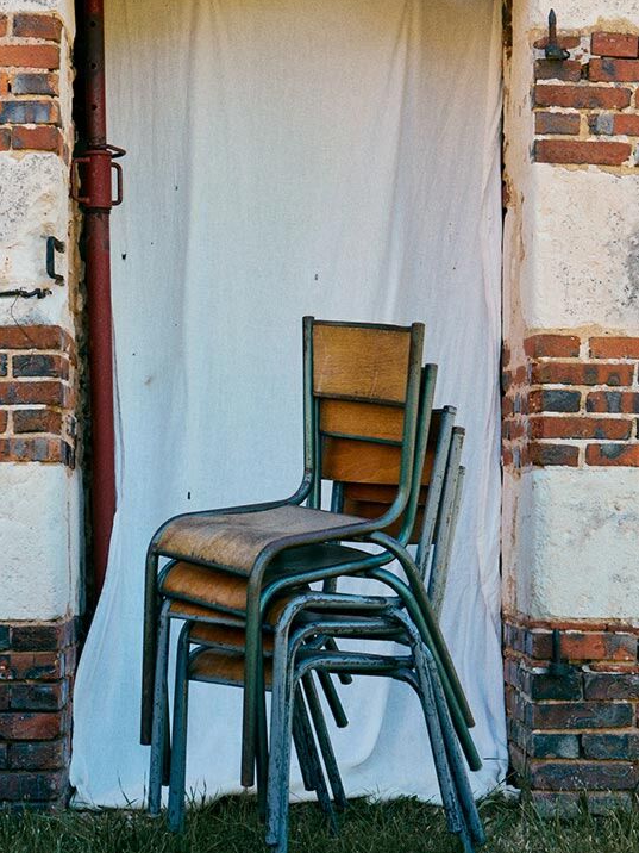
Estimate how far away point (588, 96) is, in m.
3.85
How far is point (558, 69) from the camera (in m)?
3.85
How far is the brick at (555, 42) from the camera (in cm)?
384.4
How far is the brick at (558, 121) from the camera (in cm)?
384.8
